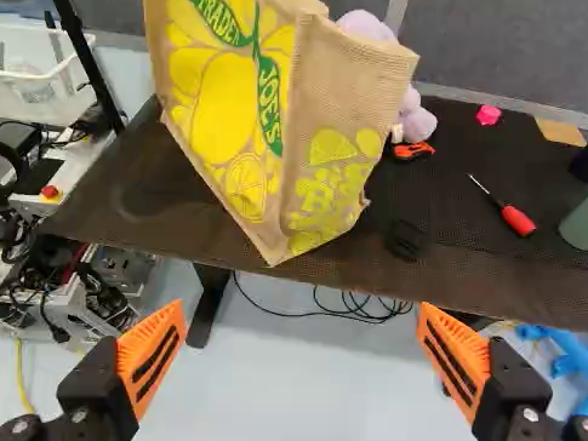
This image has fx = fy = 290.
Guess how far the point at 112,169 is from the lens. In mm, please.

561 millimeters

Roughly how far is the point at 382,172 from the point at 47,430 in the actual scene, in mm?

599 millimeters

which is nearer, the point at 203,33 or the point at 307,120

the point at 307,120

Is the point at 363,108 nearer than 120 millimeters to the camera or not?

no

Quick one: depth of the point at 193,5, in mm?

465 millimeters

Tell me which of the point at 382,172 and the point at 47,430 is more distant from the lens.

the point at 382,172

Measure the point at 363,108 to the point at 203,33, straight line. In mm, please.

359 millimeters

